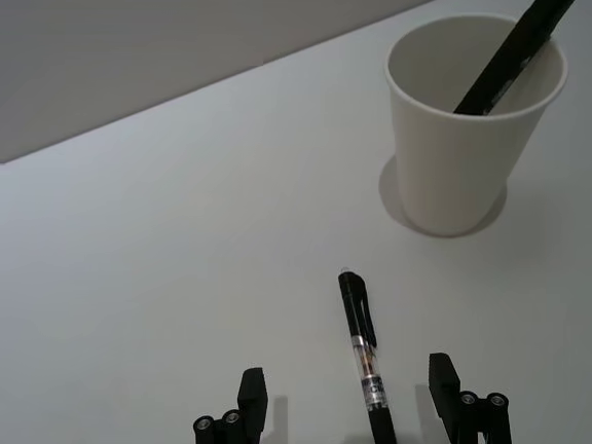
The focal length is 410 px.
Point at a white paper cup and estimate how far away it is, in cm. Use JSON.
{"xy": [455, 158], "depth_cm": 20.8}
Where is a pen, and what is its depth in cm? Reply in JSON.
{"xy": [530, 33], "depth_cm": 20.1}
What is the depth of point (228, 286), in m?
0.272
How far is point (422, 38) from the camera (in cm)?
23.0
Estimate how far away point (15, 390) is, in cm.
24.6
